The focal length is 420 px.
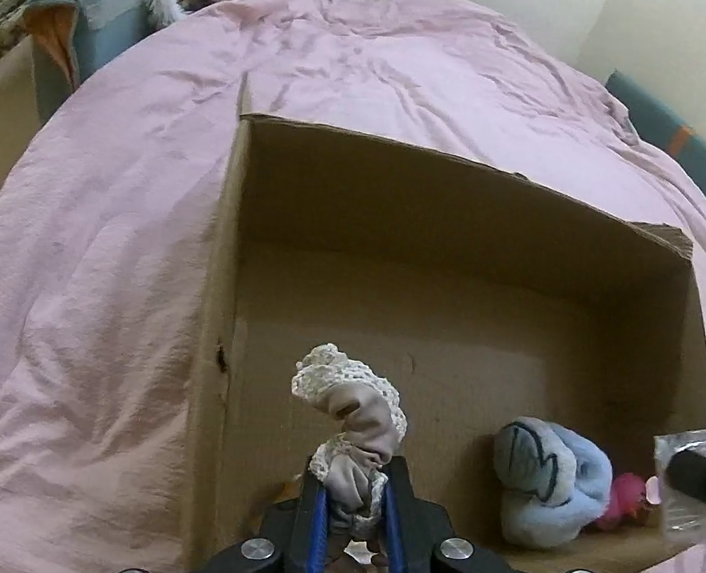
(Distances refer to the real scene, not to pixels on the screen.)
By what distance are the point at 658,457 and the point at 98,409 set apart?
0.299 m

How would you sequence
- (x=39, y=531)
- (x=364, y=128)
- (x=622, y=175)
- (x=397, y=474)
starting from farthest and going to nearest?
(x=622, y=175) > (x=364, y=128) > (x=39, y=531) > (x=397, y=474)

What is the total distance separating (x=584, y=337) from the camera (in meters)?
0.292

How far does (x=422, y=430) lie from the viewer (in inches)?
9.04

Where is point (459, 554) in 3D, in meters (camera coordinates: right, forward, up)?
(0.021, 0.067, -0.051)

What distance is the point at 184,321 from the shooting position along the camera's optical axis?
0.828 ft

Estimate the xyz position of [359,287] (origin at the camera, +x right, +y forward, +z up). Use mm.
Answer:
(4, 257, -1)

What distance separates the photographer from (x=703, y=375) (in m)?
0.191

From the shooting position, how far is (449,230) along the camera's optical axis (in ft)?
0.751

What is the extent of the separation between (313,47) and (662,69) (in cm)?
141.4

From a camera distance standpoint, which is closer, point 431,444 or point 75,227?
point 431,444

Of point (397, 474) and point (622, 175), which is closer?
point (397, 474)

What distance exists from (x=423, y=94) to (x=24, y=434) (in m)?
0.819

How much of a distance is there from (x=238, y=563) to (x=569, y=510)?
0.179m

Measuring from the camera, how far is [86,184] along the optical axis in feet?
0.948

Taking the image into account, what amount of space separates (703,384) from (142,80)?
1.834ft

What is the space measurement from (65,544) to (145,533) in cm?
4.6

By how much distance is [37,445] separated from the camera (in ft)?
0.579

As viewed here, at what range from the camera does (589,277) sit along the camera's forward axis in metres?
0.260

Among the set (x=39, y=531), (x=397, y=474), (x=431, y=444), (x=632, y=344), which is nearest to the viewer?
(x=397, y=474)

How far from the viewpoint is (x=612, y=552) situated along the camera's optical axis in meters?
0.157

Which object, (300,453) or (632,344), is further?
(632,344)

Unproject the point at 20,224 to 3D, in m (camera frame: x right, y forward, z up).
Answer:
(-0.248, 0.242, 0.059)
